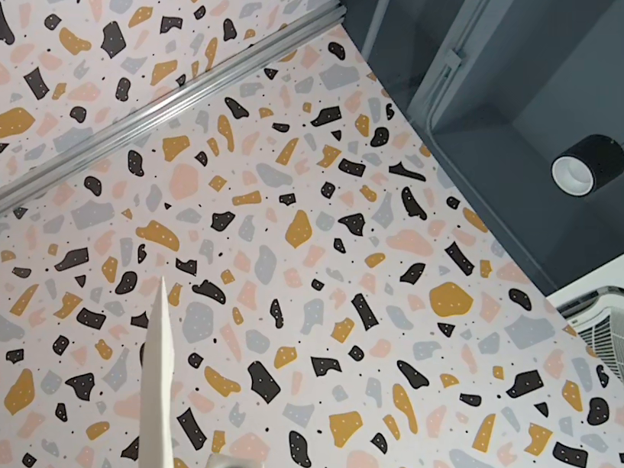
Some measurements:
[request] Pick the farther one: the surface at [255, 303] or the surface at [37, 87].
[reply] surface at [255, 303]
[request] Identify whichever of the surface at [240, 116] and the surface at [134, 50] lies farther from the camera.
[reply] surface at [240, 116]
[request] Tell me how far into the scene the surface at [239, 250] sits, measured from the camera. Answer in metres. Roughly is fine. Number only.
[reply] 0.83
